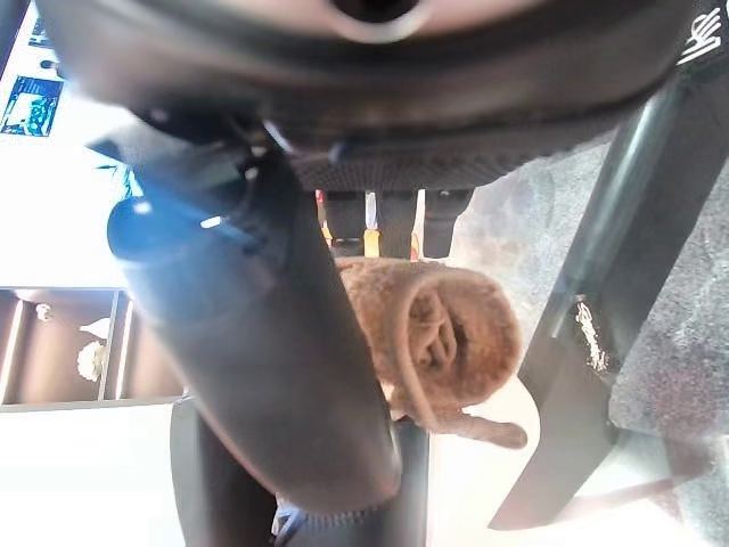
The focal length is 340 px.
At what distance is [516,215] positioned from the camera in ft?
2.694

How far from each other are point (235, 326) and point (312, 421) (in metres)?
0.032

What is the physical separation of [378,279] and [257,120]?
0.176 ft

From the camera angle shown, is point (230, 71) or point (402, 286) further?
point (402, 286)

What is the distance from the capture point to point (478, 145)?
0.191 ft

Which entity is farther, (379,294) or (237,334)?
(379,294)

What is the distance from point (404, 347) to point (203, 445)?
116 mm

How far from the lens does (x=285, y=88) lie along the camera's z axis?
0.049m

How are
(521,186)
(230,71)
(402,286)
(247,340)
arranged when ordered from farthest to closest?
(521,186)
(402,286)
(247,340)
(230,71)

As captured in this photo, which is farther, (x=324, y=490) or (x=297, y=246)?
(x=324, y=490)

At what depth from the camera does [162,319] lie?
0.208 feet

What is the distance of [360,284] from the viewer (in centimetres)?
9.9

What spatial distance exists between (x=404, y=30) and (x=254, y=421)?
7.7 centimetres

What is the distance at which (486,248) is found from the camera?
2.984 feet

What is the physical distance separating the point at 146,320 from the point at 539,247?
32.50 inches

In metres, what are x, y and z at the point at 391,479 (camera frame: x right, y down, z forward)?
(0.008, 0.057, 0.101)

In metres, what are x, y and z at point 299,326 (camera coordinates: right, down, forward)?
(-0.014, 0.009, 0.071)

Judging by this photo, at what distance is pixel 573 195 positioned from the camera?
0.698m

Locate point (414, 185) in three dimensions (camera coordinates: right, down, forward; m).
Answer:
(0.011, -0.022, 0.077)

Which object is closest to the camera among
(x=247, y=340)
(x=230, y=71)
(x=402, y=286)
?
(x=230, y=71)

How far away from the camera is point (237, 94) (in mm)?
49

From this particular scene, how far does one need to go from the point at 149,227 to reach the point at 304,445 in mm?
59

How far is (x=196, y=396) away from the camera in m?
0.074
